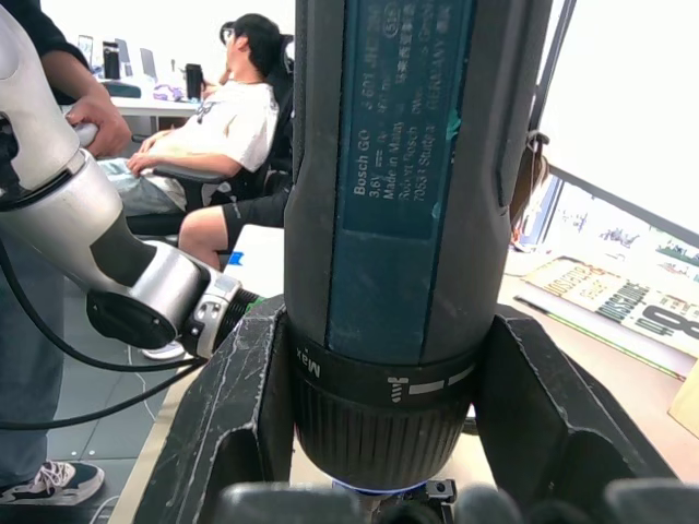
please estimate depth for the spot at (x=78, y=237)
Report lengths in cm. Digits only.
26.5

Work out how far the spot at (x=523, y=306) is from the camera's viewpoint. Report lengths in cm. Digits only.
57.9

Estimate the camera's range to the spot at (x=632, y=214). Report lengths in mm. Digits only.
897

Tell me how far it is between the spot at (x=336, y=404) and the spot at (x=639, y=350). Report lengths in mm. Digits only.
552

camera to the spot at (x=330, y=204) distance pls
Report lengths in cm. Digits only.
6.3

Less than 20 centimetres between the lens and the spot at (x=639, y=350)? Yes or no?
No

